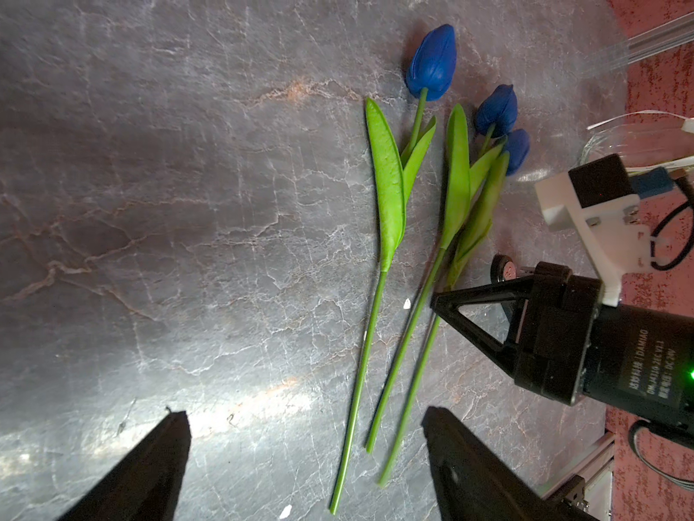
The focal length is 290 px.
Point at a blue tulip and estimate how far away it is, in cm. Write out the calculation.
Pixel: (430, 69)
Edges: (414, 56), (455, 67)
Size in the image = sqrt((455 - 414)^2 + (67 - 56)^2) = 42 px
Actual size: about 3.0 cm
Distance from the camera = focal length * actual size / size in the image = 290 * 3.0 / 42 = 20.7 cm
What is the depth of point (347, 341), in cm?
20.7
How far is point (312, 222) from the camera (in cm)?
18.7
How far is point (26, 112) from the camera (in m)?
0.115
